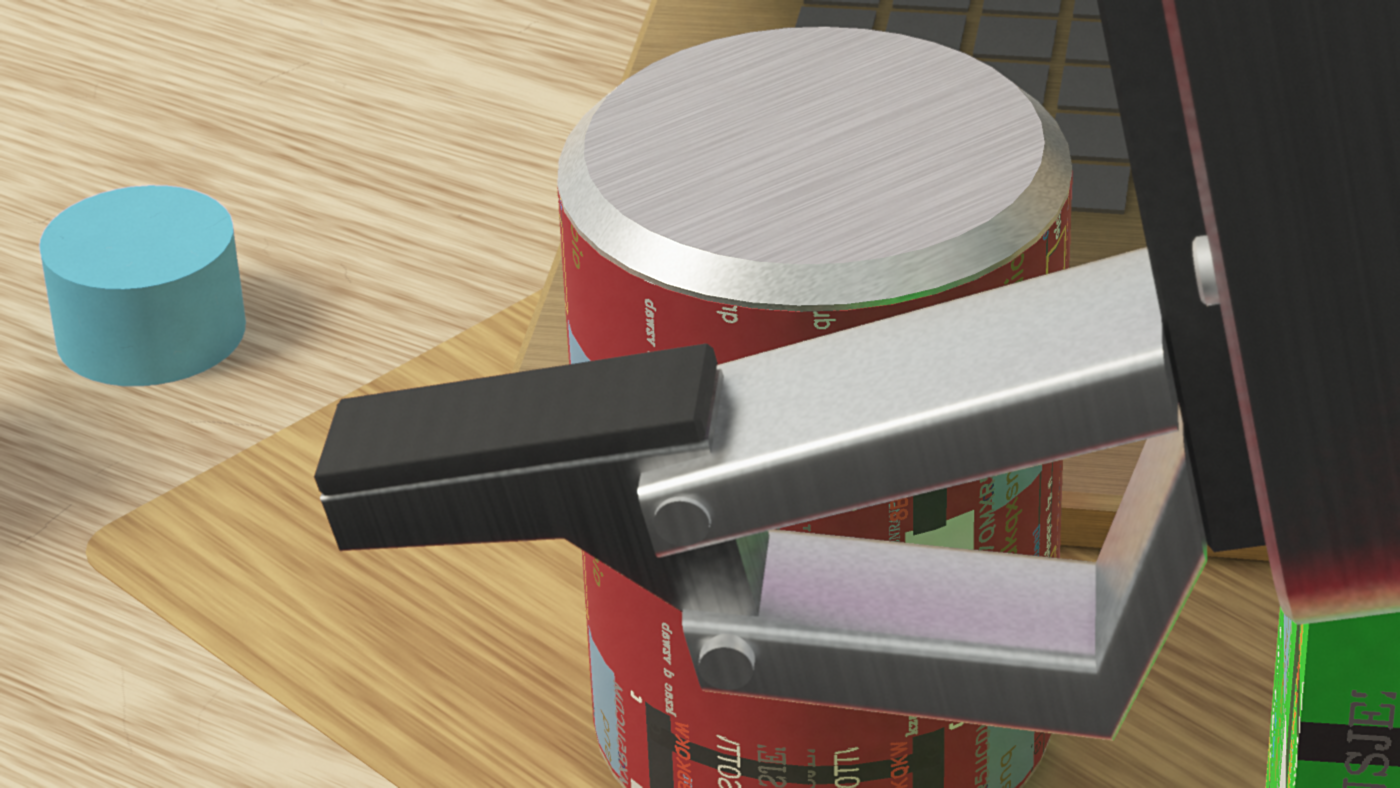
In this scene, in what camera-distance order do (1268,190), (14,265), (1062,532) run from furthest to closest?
(14,265)
(1062,532)
(1268,190)

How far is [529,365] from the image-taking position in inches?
24.49

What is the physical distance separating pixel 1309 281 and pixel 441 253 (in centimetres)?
44.6

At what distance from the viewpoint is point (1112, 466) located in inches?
23.27

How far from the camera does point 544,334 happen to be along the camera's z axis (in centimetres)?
63.0

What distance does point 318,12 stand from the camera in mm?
760

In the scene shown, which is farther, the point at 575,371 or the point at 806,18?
the point at 806,18

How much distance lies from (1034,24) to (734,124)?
23.2 cm

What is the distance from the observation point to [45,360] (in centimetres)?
65.1

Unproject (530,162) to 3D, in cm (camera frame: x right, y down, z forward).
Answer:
(-3.5, -4.7, 70.4)

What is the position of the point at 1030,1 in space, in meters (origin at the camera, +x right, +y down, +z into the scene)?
(0.070, -0.083, 0.725)

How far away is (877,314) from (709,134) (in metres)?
0.045

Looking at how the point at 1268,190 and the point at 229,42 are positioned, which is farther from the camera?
the point at 229,42

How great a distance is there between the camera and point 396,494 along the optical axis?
28.0 cm

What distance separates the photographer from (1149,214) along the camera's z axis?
26.0 centimetres

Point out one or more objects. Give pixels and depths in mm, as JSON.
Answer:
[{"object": "cylinder", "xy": [143, 285], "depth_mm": 631}]

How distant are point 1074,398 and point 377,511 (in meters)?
0.058

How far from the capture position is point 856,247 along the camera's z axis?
469 millimetres
